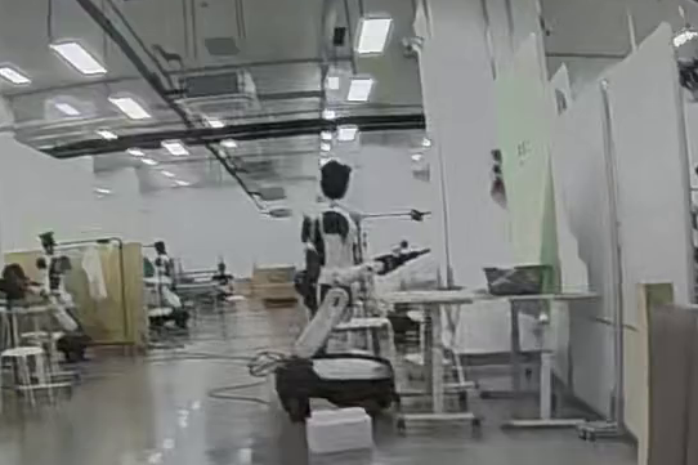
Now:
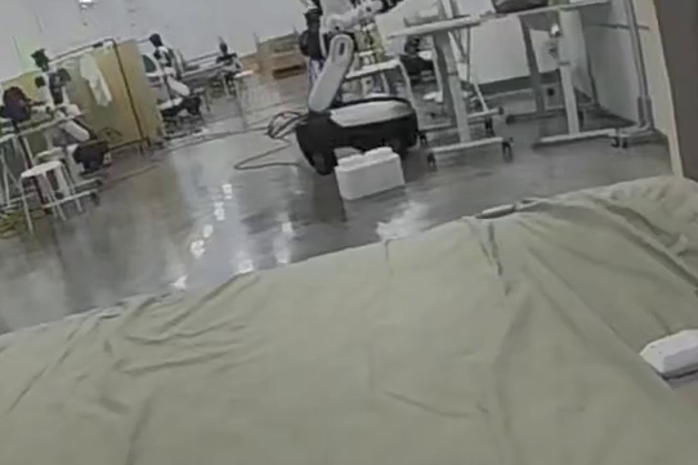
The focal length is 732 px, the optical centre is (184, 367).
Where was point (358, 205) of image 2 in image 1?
[323, 460]
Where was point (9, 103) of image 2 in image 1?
[7, 278]
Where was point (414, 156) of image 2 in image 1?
[385, 419]
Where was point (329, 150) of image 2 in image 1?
[304, 397]
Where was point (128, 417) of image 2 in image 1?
out of view
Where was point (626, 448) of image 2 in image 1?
out of view
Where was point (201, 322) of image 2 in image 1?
out of view
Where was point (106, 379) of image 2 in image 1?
out of view
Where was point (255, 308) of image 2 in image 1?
out of view
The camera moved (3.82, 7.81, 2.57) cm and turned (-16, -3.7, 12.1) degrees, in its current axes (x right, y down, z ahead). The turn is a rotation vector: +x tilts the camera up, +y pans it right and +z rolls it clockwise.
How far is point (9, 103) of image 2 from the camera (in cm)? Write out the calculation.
Match in image 1: (7, 278)
Lens distortion: too large to triangulate
Depth ~ 640.7 cm
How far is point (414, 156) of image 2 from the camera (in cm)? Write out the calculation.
Match in image 1: (385, 419)
Lens distortion: too large to triangulate
Depth ~ 392.7 cm
